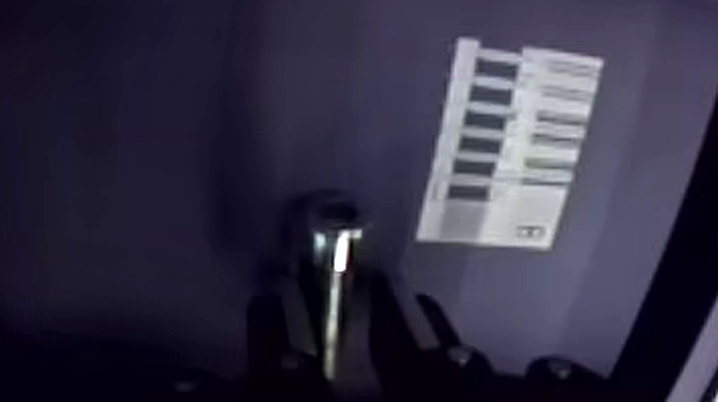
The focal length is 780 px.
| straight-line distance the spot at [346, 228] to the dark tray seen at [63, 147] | 6 cm |
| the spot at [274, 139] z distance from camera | 17 cm |
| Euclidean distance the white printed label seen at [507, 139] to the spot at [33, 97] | 11 cm |
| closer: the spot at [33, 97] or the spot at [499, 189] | the spot at [33, 97] |
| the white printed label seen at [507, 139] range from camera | 18 cm |
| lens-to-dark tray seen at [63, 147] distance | 16 cm |
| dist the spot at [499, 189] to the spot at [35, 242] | 11 cm |
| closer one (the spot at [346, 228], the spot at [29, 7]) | the spot at [29, 7] |
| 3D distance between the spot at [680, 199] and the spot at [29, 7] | 16 cm |
